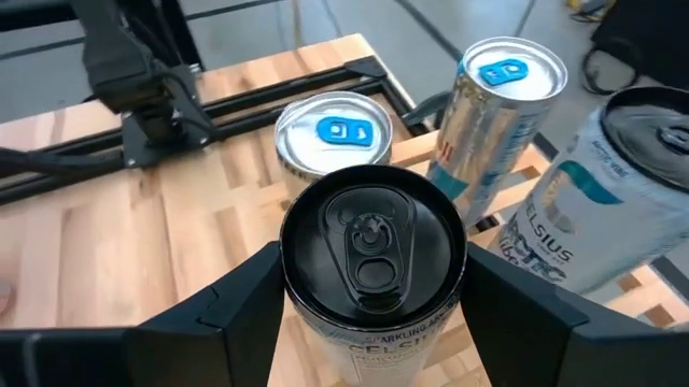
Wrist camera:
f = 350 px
[request] my fingertips and the black-topped silver can located at (371, 253), less than 1 inch apart? Write 1 for yes and 0 for no.
[reply] 1
